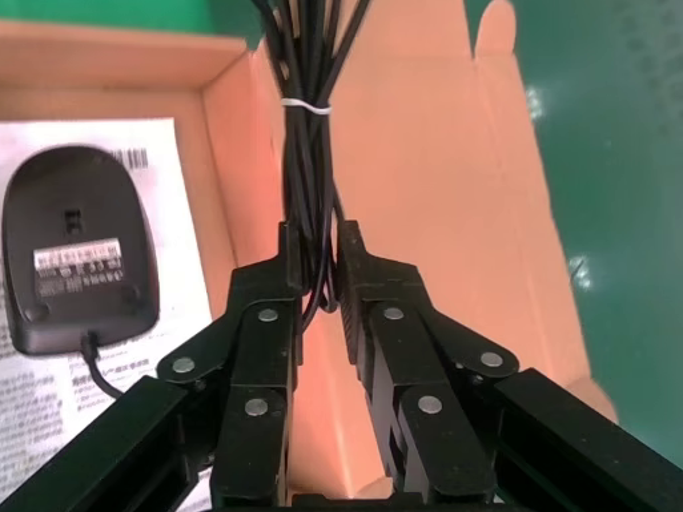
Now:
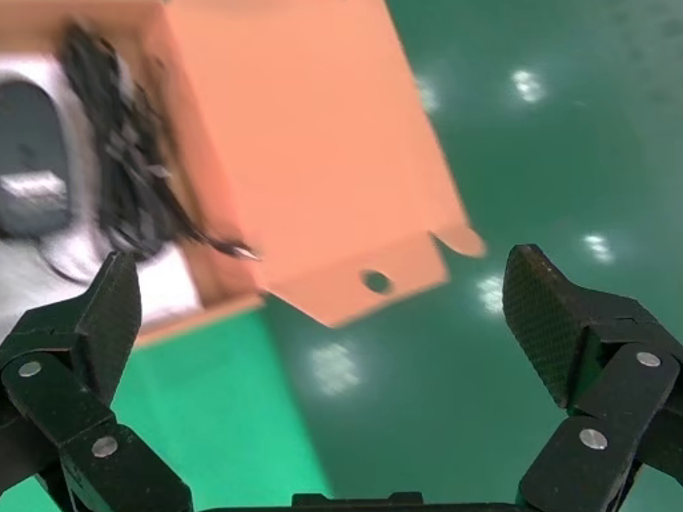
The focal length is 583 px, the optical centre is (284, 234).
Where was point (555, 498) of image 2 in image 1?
on the gripper
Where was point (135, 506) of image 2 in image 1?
on the gripper
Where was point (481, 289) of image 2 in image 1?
hidden
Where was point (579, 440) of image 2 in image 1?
on the gripper
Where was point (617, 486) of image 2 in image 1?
on the gripper
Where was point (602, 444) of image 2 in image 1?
on the gripper
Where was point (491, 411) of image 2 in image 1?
out of view
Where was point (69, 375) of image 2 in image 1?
on the gripper
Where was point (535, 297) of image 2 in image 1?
on the gripper
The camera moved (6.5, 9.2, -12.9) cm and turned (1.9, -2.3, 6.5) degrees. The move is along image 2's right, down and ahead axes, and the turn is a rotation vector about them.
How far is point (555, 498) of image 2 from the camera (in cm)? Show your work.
Same point in image 1: it moves with the camera, so can't triangulate
Depth ≈ 7.0 cm
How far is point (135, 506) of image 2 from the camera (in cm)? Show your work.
Same point in image 1: it moves with the camera, so can't triangulate
Depth ≈ 7.1 cm
